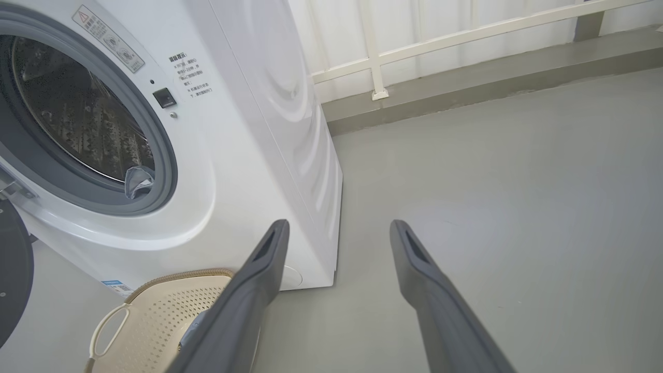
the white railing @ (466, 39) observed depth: 94 cm
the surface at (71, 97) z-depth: 47 cm
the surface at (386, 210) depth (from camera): 67 cm
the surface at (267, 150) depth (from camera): 34 cm
